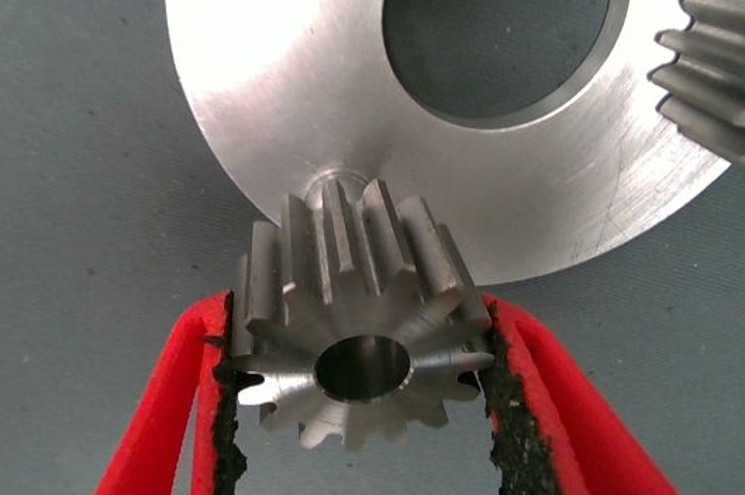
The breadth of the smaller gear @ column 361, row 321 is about 3.9 cm.
